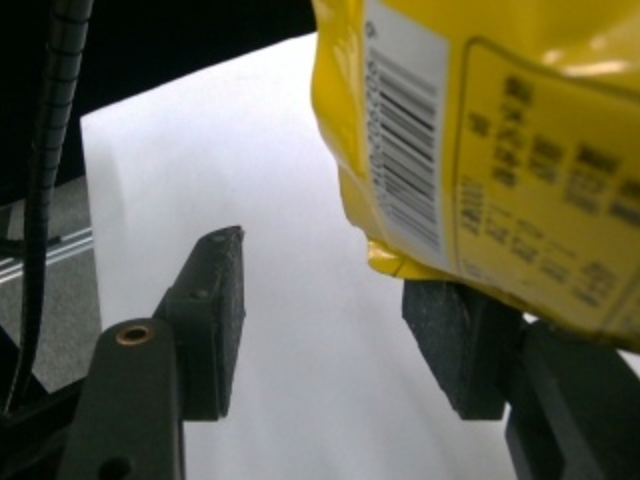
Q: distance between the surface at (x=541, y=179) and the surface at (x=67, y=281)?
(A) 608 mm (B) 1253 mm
B
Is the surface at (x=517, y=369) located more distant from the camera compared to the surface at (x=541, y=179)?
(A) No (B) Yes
B
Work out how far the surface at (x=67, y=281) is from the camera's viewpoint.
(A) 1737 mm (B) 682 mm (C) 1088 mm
C
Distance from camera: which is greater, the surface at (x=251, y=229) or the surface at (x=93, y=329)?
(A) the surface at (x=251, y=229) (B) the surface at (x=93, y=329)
B
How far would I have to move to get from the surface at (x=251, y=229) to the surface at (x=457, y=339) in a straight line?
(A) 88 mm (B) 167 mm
B
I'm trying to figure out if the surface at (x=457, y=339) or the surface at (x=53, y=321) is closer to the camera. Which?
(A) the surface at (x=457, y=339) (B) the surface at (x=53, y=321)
A
